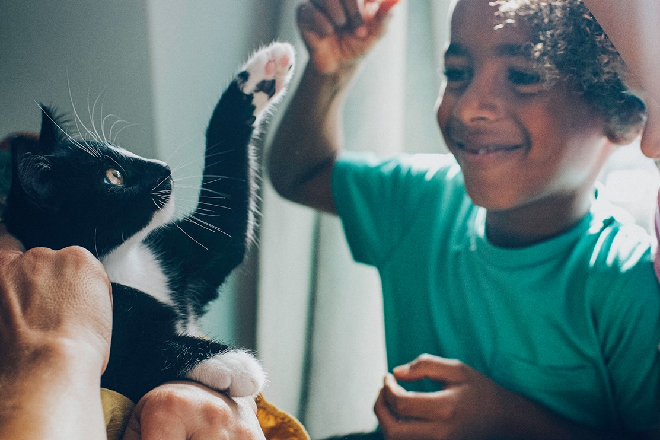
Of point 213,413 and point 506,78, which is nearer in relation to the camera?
point 213,413

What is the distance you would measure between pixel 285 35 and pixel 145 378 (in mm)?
380

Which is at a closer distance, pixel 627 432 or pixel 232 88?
pixel 232 88

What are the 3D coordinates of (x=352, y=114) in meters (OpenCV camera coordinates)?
(0.03, -0.13, 0.88)

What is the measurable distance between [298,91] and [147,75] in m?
0.26

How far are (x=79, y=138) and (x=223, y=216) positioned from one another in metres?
0.15

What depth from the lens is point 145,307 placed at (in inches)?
23.2

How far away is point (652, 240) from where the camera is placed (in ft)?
2.75

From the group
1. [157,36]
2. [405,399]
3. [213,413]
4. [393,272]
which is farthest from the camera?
[393,272]

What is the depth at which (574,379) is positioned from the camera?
0.81 meters

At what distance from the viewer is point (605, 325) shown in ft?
2.62

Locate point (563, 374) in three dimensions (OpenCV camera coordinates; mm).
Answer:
(277, 183, 818)

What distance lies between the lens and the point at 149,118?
2.05 ft

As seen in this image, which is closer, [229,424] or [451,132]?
[229,424]

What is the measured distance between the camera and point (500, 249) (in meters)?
0.90

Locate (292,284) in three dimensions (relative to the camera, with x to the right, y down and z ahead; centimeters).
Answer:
(-4, 7, 81)

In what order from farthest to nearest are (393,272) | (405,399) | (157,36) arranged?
(393,272) > (405,399) > (157,36)

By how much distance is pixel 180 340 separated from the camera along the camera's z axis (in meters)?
0.59

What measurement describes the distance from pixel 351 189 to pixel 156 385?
42 centimetres

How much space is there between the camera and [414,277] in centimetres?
93

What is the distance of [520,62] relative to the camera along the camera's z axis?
2.68 ft

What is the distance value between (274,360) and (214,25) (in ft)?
1.16

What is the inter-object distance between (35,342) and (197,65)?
12.1 inches
